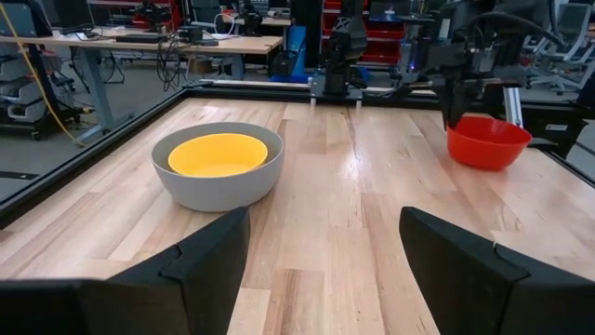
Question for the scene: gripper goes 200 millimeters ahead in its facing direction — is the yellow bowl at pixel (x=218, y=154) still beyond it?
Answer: yep
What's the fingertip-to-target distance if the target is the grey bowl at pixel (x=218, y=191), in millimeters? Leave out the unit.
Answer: 232
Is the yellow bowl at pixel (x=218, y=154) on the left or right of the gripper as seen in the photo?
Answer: left
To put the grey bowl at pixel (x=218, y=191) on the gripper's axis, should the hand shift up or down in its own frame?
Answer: down
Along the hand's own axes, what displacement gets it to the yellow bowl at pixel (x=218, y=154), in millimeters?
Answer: left: 125, down: 67, forward: 306
